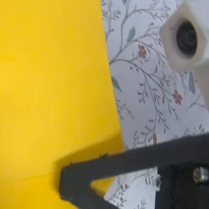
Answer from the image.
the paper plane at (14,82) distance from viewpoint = 122 mm
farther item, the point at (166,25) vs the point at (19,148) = the point at (166,25)
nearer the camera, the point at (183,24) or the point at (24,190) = the point at (24,190)
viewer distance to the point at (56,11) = 142 mm
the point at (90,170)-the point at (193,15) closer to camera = the point at (90,170)
